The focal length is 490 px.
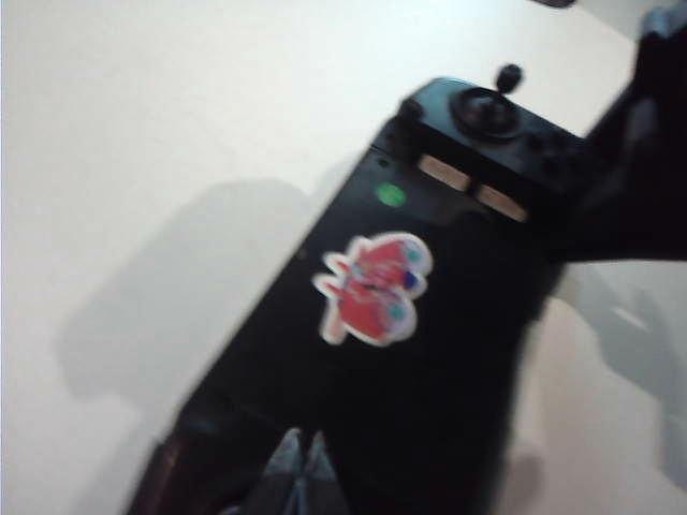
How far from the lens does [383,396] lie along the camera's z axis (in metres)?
0.135

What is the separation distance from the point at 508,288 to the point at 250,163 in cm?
11.0

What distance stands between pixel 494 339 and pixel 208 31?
182 millimetres

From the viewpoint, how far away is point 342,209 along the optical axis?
0.547ft

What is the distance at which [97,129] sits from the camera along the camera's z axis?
0.178 meters

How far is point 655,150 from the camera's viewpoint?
14.5cm

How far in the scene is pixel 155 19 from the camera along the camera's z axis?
0.214 meters

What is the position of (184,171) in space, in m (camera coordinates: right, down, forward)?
(-0.063, -0.033, 0.183)

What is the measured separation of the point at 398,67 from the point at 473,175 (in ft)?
0.329

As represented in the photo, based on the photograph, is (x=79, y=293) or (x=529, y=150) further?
(x=529, y=150)

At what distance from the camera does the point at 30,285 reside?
14.6 cm

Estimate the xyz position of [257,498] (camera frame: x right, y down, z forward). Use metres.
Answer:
(-0.015, 0.039, 0.079)

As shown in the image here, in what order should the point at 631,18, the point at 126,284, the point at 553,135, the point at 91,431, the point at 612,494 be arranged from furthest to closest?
the point at 631,18 → the point at 553,135 → the point at 612,494 → the point at 126,284 → the point at 91,431

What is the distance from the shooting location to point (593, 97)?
0.312m

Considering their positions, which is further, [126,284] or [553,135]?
[553,135]

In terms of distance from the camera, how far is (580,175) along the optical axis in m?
0.191
